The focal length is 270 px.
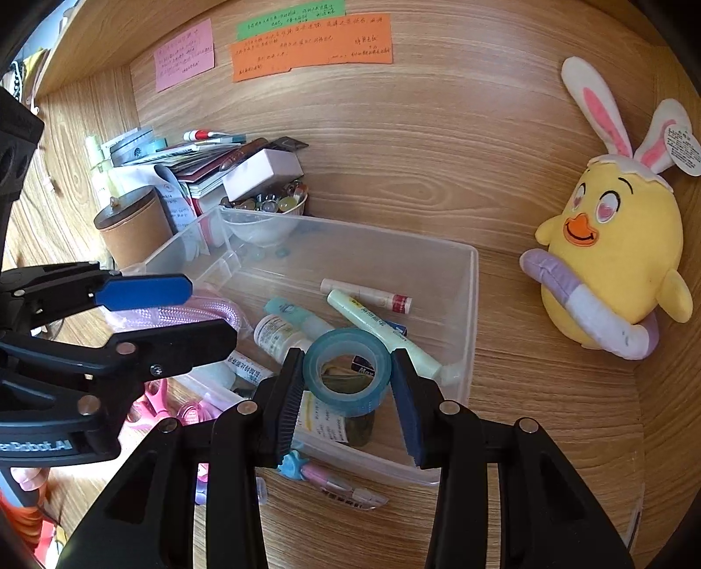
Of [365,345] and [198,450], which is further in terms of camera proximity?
[365,345]

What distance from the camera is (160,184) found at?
24.7cm

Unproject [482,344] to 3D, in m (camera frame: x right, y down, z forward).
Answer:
(0.116, 0.045, 0.206)

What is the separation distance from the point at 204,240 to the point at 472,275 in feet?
0.813

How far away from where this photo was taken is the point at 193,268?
24.5 centimetres

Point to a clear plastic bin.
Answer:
[473,306]

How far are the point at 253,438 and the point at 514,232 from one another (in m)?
0.333

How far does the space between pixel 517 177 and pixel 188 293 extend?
32.1cm

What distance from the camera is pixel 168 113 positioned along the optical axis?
1.007 ft

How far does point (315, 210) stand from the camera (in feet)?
1.156

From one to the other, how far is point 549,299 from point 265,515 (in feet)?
0.899

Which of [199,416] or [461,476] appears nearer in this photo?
[461,476]

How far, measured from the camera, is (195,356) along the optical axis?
9.3 centimetres

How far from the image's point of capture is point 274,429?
0.071 m

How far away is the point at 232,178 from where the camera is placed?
274 millimetres

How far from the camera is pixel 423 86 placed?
210 millimetres

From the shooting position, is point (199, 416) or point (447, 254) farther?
point (447, 254)

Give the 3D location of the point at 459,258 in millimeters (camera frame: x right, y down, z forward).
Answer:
(85, -24, 189)
